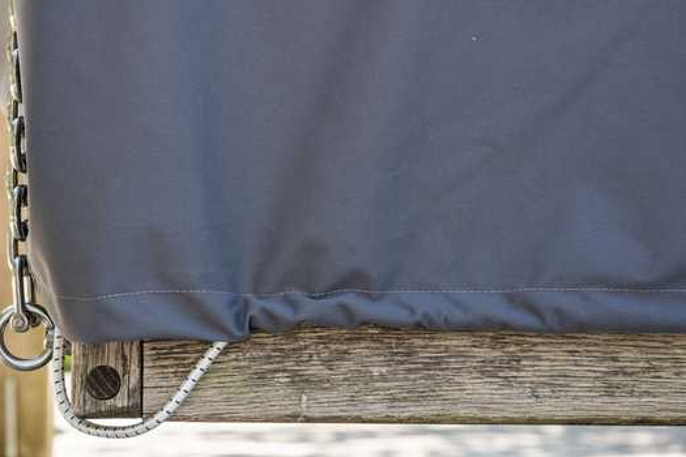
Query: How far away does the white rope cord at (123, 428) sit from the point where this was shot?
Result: 1.426m.
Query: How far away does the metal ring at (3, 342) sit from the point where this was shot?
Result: 1.417m.
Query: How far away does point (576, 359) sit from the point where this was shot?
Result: 1.456m.
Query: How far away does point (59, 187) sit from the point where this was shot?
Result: 1.375m.
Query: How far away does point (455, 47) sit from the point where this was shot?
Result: 1.408m.
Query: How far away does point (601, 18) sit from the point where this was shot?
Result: 1.407m.
